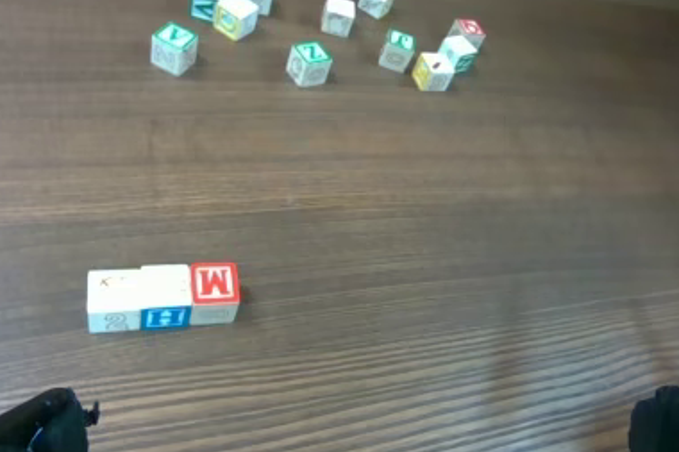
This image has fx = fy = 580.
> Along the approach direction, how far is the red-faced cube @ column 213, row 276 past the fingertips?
0.253 meters.
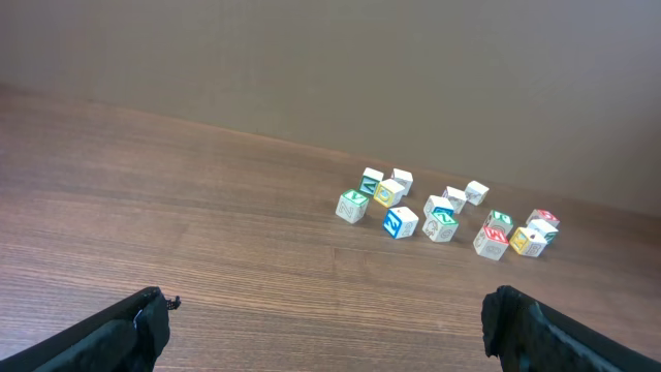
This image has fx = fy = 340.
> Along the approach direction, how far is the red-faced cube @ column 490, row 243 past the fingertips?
0.295 meters.
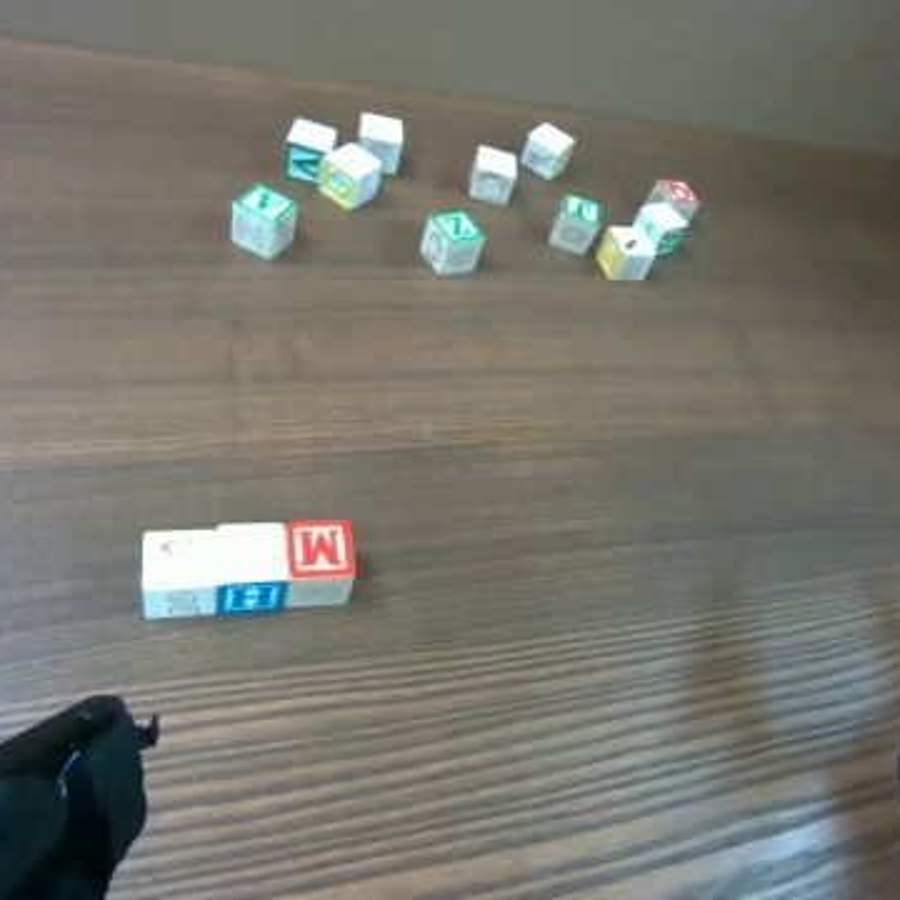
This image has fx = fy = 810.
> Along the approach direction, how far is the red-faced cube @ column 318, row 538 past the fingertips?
0.253 meters.
